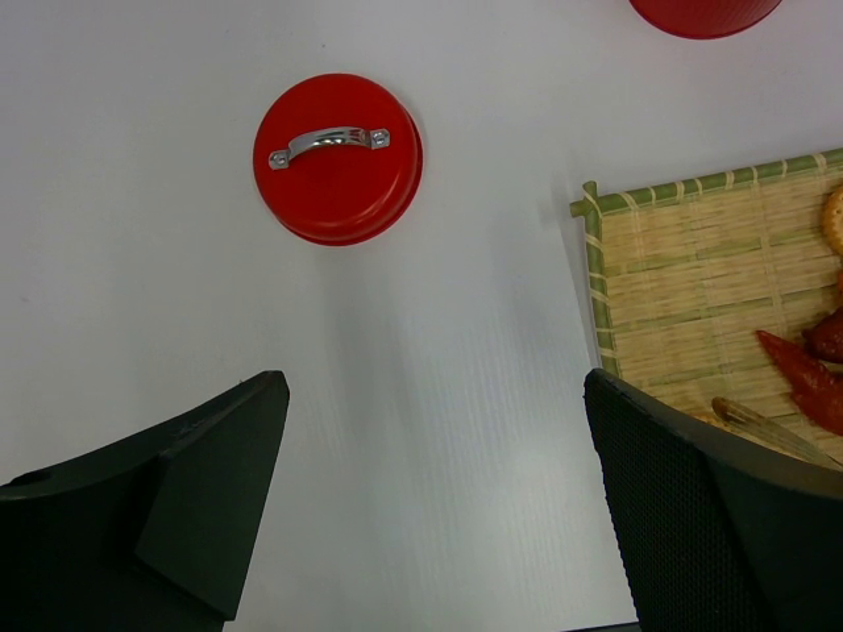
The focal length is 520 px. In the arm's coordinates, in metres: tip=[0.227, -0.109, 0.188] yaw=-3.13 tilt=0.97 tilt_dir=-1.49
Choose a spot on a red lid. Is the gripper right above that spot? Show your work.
Red lid: at (337, 196)
Where the gripper would land: (464, 374)
Error right in the picture ≈ -0.075 m
Error up in the picture ≈ 0.109 m
Picture right, in the arm's axes = (cos(yaw), sin(yaw)) = (cos(-3.13), sin(-3.13)) = (-1.000, -0.012)
Picture up, in the arm's axes = (-sin(yaw), cos(yaw)) = (0.012, -1.000)
Move = error right × picture right + error up × picture up = -0.075 × (-1.000, -0.012) + 0.109 × (0.012, -1.000) = (0.076, -0.108) m
Target = tip + move = (0.227, -0.109) + (0.076, -0.108) = (0.303, -0.217) m
Length of the move = √(0.076² + (-0.108)²) = 0.132 m
Lined up (within 0.02 m)? 0.132 ≥ 0.02, so no
